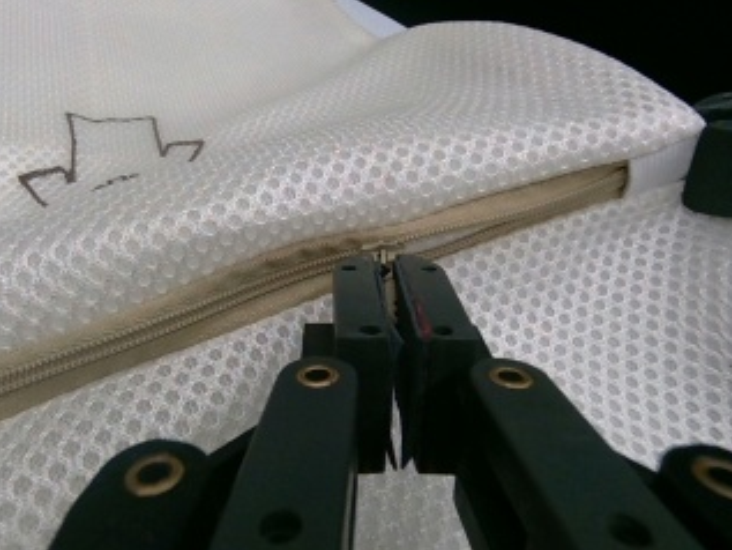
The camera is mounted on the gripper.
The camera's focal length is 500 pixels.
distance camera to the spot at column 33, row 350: 9.1 cm
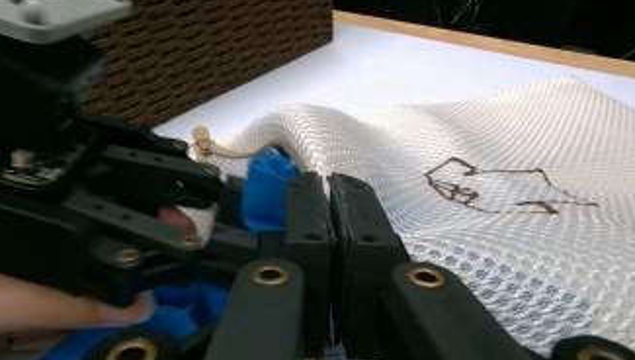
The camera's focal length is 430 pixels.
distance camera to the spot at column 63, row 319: 15.1 cm
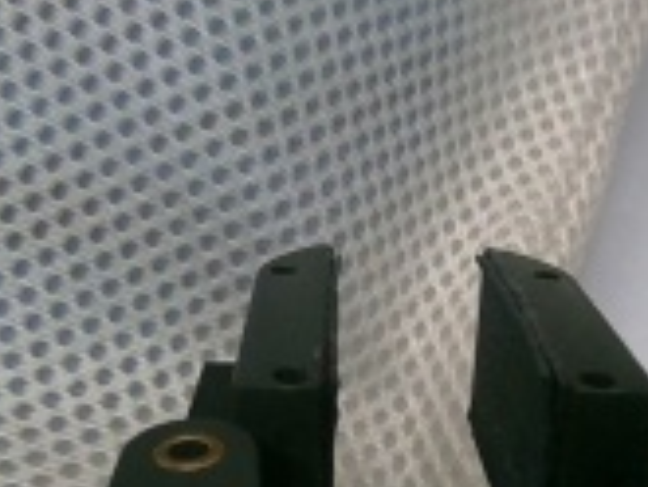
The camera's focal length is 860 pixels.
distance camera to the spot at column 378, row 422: 12.9 cm
